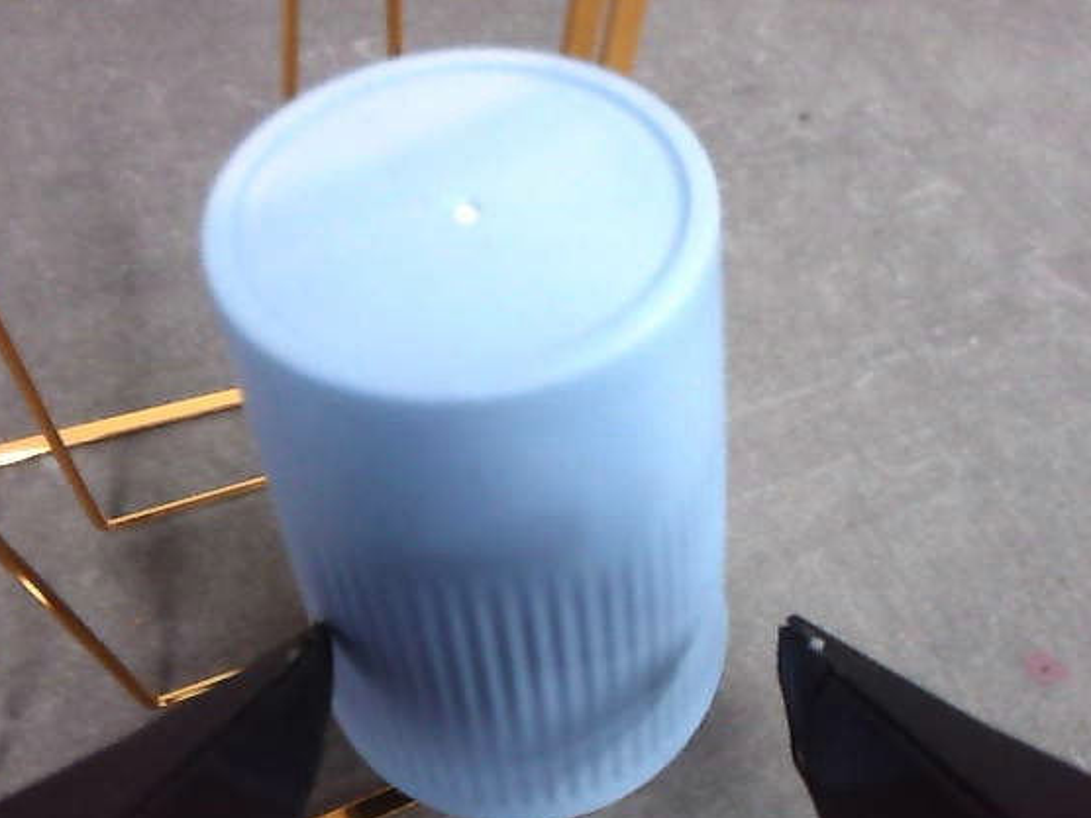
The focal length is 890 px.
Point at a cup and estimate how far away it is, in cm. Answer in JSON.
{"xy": [487, 391], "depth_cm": 8.5}
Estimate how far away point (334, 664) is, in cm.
13.2
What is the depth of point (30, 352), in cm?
26.3
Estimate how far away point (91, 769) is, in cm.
8.9
